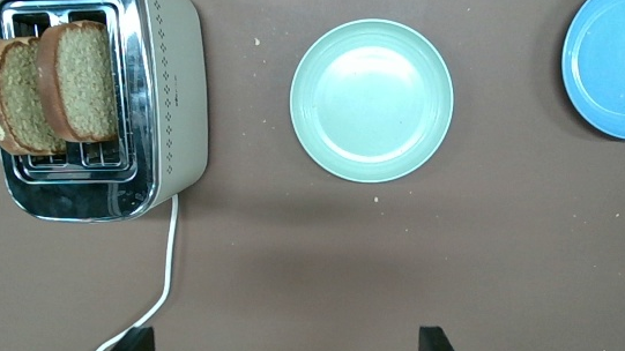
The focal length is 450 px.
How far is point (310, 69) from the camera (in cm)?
55.4
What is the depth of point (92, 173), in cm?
41.7
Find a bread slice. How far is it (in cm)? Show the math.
Pixel: (8, 75)
Endpoints: (2, 39), (31, 153)
Span in the image = √((31 - 2)² + (153 - 39)²) = 118 px
Real span ≈ 9.8 cm
Depth = focal length × real span / span in the image = 450 × 9.8 / 118 = 37.4 cm
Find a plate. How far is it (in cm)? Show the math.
Pixel: (371, 91)
Endpoints: (290, 101), (453, 101)
Span in the image = 453 - 290 = 163 px
Real span ≈ 19.9 cm
Depth = focal length × real span / span in the image = 450 × 19.9 / 163 = 54.9 cm
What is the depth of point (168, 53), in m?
0.441
